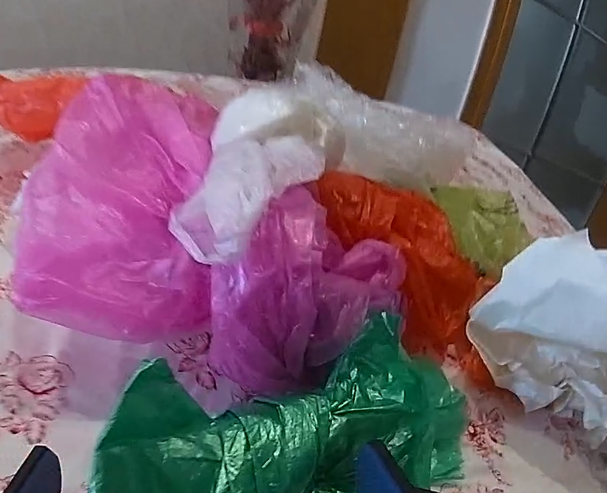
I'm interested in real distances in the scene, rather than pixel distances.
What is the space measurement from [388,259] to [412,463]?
0.072 m

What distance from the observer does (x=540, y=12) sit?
44.58 inches

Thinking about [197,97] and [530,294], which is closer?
[530,294]

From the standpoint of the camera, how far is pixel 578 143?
1425 millimetres

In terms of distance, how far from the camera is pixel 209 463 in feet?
0.308

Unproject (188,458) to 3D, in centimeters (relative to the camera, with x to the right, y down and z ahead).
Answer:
(-2.5, 4.7, 9.1)

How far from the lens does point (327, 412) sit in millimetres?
118

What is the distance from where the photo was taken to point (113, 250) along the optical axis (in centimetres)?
12.3

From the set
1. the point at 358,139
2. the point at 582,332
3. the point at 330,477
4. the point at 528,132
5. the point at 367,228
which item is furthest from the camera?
the point at 528,132

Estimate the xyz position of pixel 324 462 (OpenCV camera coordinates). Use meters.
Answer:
(0.008, 0.058, 0.115)

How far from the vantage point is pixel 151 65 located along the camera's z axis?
0.834m

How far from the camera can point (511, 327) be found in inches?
6.35

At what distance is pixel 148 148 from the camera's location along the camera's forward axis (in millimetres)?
152

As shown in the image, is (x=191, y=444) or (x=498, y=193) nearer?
(x=191, y=444)

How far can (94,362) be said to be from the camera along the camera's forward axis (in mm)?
141

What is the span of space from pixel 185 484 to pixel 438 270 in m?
0.133

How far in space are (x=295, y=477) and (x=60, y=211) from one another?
10.3cm

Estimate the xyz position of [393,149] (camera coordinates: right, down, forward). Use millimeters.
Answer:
(49, -52, 237)

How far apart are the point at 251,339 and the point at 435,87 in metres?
0.963

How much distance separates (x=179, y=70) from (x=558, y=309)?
86.0 cm

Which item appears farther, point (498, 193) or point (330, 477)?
point (498, 193)

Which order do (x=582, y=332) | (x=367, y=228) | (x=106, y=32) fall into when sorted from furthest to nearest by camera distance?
(x=106, y=32), (x=367, y=228), (x=582, y=332)

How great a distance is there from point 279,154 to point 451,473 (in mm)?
122
